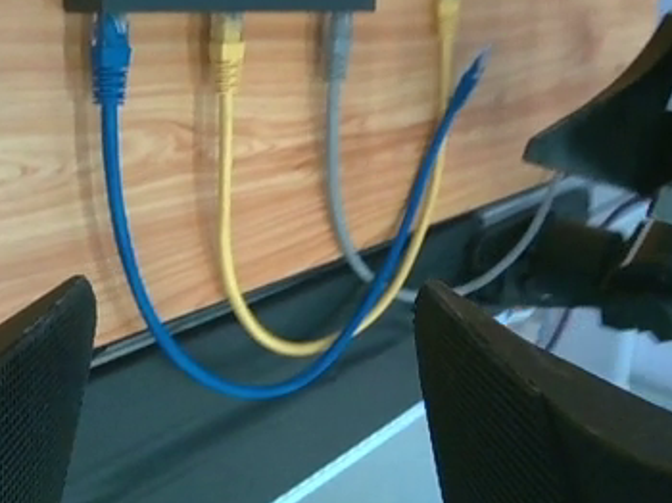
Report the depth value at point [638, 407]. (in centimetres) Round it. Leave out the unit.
9

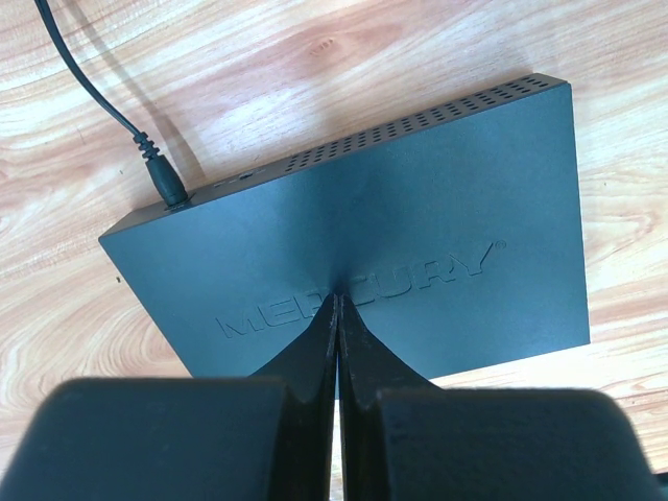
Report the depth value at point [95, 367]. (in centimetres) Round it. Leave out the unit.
21

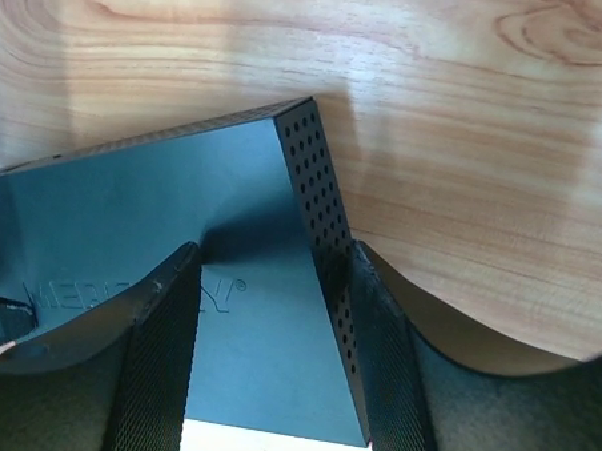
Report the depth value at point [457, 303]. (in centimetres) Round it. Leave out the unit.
15

